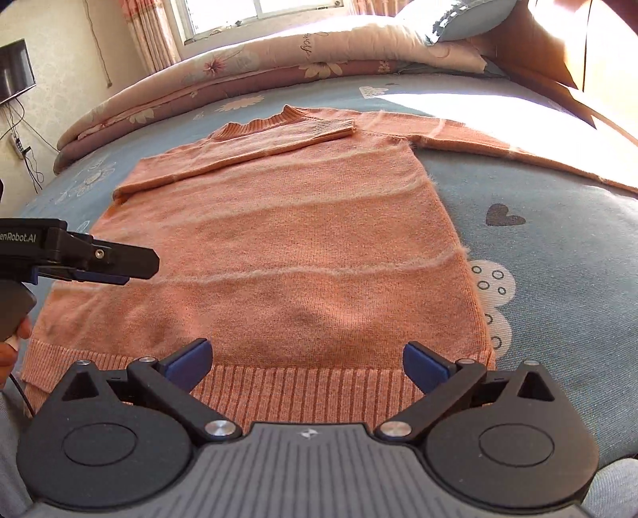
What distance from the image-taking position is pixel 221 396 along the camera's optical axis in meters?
0.167

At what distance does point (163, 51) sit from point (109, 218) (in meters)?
2.533

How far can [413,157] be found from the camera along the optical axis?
0.983 feet

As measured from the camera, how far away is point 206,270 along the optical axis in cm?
24.5

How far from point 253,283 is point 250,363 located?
2.64 inches

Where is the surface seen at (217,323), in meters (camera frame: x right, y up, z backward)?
(-0.066, -0.036, -0.204)

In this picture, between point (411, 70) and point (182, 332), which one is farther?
point (411, 70)

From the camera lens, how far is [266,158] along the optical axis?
1.254 feet

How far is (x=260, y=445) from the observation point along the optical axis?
0.051 metres

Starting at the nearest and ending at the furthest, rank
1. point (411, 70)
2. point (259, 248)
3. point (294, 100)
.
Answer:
point (259, 248) < point (294, 100) < point (411, 70)

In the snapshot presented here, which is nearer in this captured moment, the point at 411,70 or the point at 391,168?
the point at 391,168

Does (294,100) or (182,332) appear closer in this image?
(182,332)

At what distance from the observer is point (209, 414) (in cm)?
6.1

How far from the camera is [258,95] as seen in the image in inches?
32.57

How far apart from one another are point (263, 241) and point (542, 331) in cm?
23.4

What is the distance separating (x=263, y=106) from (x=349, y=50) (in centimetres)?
37.8

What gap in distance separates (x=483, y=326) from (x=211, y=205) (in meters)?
0.296

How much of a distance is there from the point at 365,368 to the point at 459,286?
84mm

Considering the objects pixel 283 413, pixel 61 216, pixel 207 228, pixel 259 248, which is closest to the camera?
pixel 283 413

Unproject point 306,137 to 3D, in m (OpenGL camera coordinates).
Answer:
(-0.004, 0.201, -0.405)

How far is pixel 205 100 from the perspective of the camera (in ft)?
3.005

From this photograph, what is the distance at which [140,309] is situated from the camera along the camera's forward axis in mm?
229

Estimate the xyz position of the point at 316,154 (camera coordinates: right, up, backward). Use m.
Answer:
(0.009, 0.156, -0.365)
